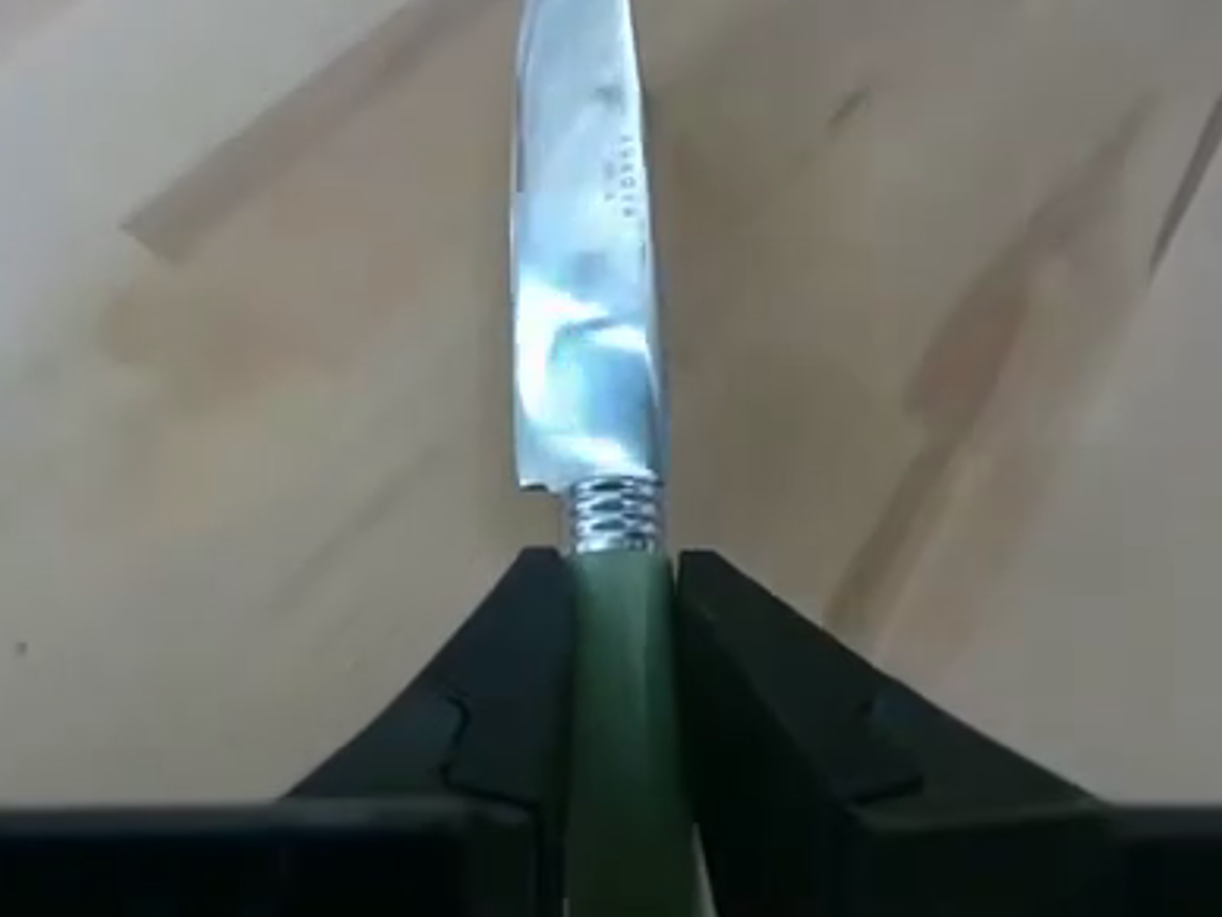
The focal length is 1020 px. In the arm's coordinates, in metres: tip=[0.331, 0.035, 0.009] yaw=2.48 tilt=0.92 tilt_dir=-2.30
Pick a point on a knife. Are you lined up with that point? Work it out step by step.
Knife: pixel (584, 439)
Going straight down, the gripper lands at: (623, 594)
Gap right in the image ≈ -0.005 m
Gap up in the image ≈ 0.016 m
Image right, in the arm's axes = (cos(yaw), sin(yaw)) = (cos(2.48), sin(2.48)) = (-0.789, 0.614)
Image up, in the arm's axes = (-sin(yaw), cos(yaw)) = (-0.614, -0.789)
Move = gap right * image right + gap up * image up = -0.005 * (-0.789, 0.614) + 0.016 * (-0.614, -0.789) = (-0.006, -0.016) m
New position = tip + move = (0.331, 0.035) + (-0.006, -0.016) = (0.325, 0.019) m
Distance to move = sqrt((-0.006)^2 + (-0.016)^2) = 0.017 m
Lined up (within 0.02 m)? 0.017 < 0.02, so yes
